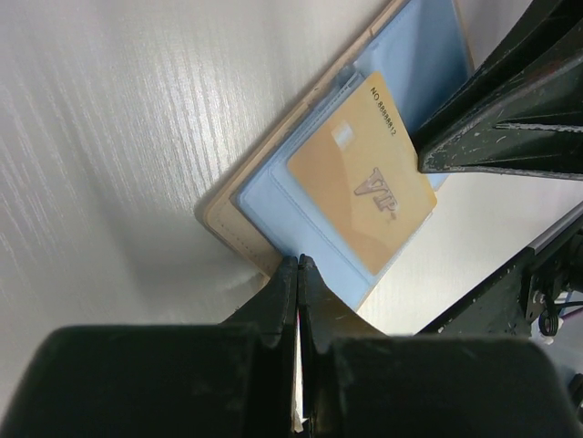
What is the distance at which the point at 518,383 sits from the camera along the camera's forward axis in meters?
0.030

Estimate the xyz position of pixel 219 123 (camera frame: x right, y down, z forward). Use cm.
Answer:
(-2.6, -3.3, 12.3)

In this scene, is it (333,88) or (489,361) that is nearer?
(489,361)

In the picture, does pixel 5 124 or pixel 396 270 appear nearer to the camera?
pixel 5 124

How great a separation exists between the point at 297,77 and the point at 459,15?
10.7cm

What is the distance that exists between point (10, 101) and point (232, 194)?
0.067 m

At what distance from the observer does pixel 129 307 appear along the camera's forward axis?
0.396ft

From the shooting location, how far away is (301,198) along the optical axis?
0.143 meters

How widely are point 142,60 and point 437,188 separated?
16.2cm

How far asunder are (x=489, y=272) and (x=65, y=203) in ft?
0.981

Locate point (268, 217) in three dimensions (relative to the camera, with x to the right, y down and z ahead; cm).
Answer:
(-1.1, -0.1, 13.7)

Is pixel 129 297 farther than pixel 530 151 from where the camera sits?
No

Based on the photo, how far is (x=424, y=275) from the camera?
0.756ft

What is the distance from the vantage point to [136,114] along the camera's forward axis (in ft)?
0.350

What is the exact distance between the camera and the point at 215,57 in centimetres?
11.6

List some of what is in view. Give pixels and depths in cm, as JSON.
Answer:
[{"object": "gold VIP card", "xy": [365, 188], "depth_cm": 16.0}]

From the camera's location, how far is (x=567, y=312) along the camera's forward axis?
1.417 feet

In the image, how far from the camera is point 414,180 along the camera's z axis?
17.5 centimetres
